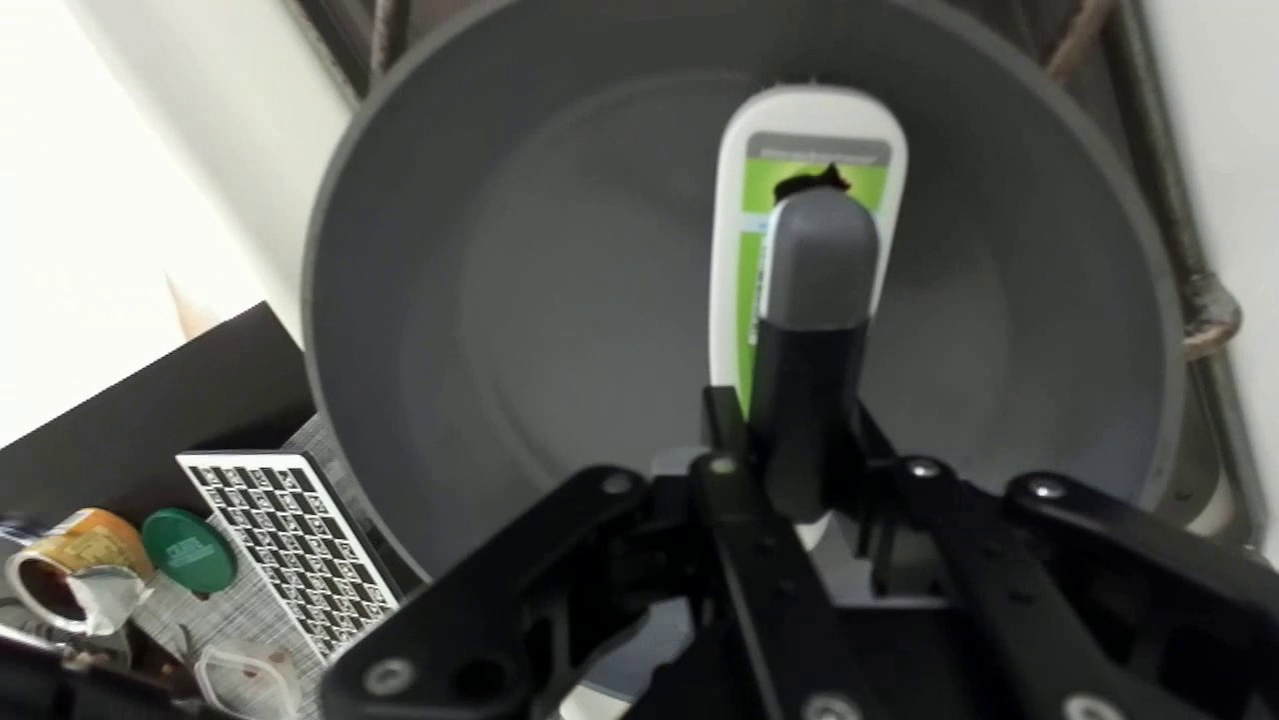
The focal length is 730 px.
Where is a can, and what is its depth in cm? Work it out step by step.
Location: (82, 566)
Endpoints: (34, 613), (140, 540)
Apparent size = sqrt((140 - 34)**2 + (613 - 540)**2) = 129 px
Actual size ~ 10.9 cm
Distance from the camera = focal length * actual size / apparent size = 730 * 10.9 / 129 = 61.7 cm
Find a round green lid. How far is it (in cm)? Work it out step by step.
Location: (188, 551)
Endpoints: (148, 519), (230, 582)
Apparent size = sqrt((230 - 148)**2 + (582 - 519)**2) = 103 px
Actual size ~ 8.9 cm
Distance from the camera = focal length * actual size / apparent size = 730 * 8.9 / 103 = 63.1 cm
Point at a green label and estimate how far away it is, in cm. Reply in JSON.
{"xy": [783, 156], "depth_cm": 14.9}
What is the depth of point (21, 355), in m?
1.50
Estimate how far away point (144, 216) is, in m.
1.42
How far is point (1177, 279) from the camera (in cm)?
21.4
